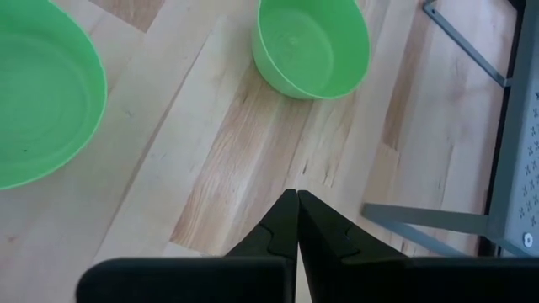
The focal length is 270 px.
To grab the plain green bowl at (53, 79), do I steer left or right?
left
how much further does the gripper need to advance to be level with the plain green bowl at (53, 79)
[cm]
10.3 centimeters
The plain green bowl at (53, 79): how far above or below the gripper axis, as the wrist camera sees it? [cm]
up 3.8 centimeters
